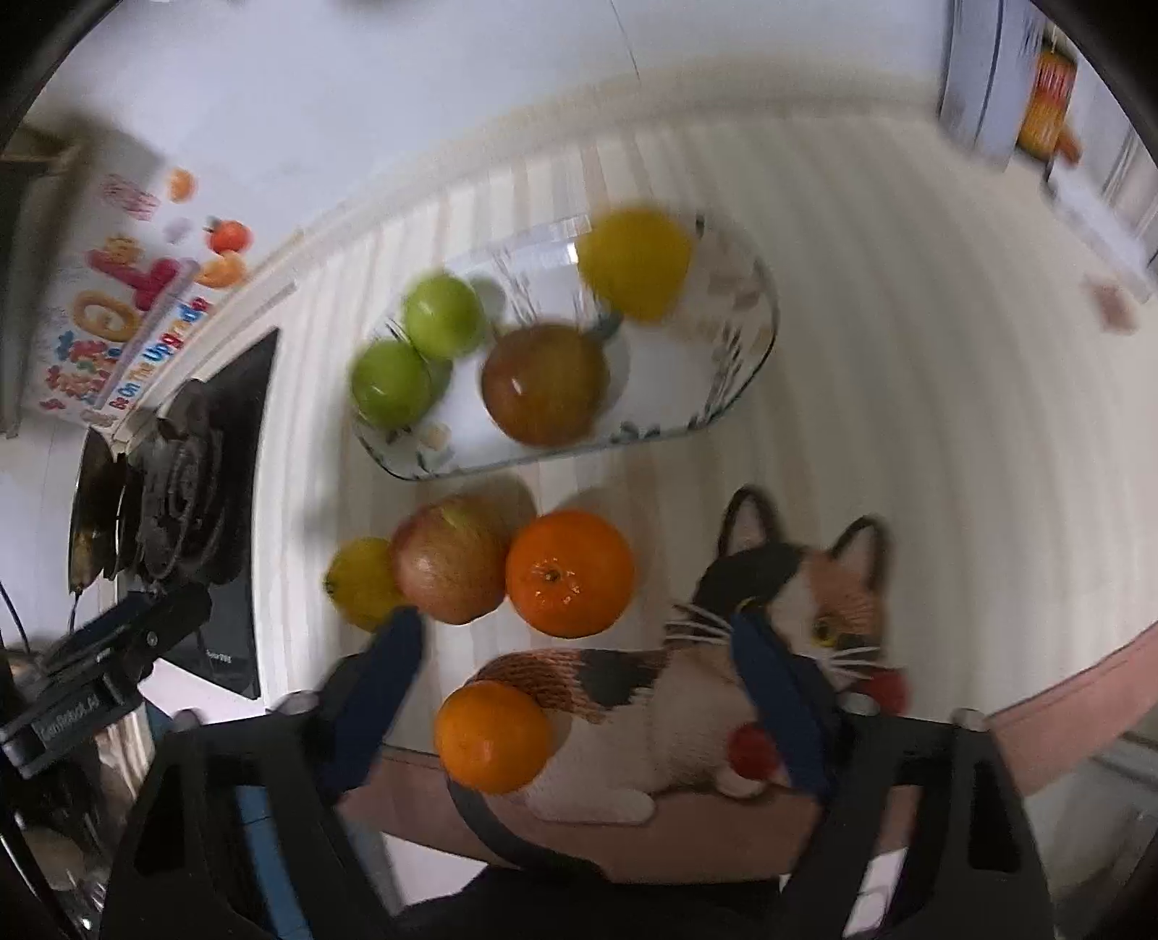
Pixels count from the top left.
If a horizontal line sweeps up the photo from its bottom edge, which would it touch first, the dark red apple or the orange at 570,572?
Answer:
the orange
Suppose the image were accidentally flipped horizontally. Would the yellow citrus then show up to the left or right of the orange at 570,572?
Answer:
right
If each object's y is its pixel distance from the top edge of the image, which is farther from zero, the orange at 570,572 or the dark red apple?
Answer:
the orange
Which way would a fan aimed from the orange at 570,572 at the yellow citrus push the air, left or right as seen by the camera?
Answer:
left
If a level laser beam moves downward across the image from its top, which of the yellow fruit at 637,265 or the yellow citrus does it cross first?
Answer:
the yellow fruit
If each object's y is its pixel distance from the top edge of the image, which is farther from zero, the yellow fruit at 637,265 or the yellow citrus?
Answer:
the yellow citrus
